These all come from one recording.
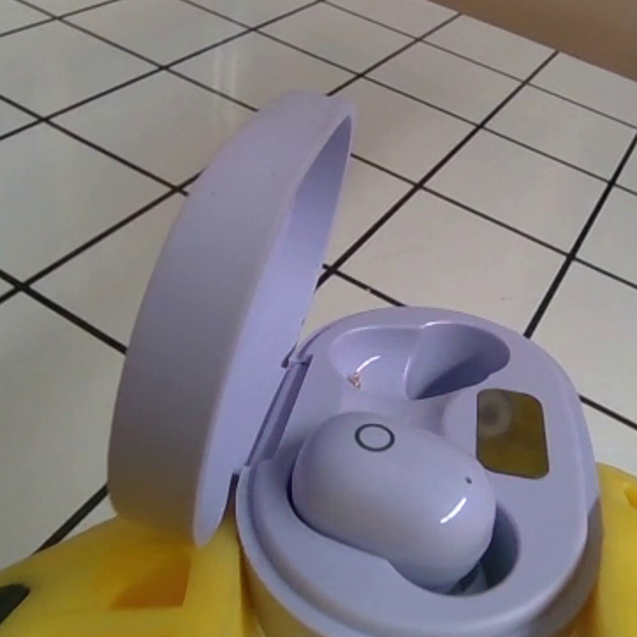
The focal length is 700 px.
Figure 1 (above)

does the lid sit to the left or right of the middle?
left
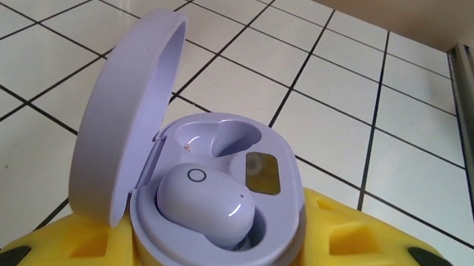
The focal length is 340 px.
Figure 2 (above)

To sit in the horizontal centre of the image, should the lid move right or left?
right
